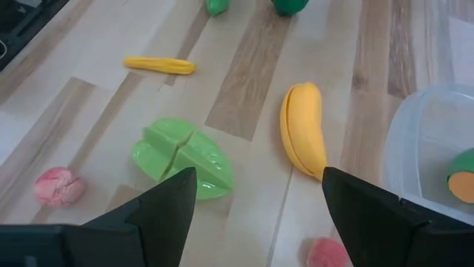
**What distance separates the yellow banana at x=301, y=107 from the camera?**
About 21.1 cm.

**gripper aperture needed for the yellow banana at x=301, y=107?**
About 3.5 cm.

